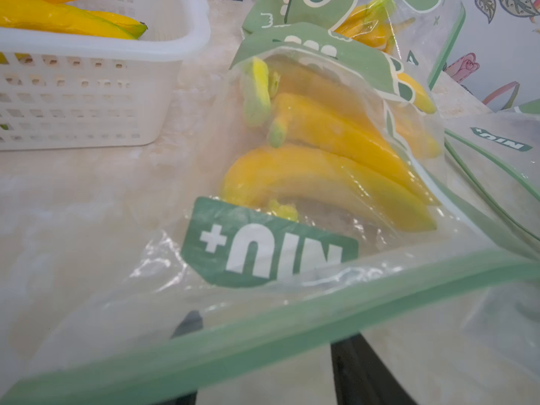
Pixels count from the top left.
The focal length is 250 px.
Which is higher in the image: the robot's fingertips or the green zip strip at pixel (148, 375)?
The robot's fingertips

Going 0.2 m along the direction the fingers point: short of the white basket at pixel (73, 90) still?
Nope

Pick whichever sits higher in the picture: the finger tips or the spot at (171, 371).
The finger tips

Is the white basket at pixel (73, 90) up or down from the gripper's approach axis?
Up

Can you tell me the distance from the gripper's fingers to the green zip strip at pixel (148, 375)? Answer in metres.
0.043 m

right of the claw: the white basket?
Nope

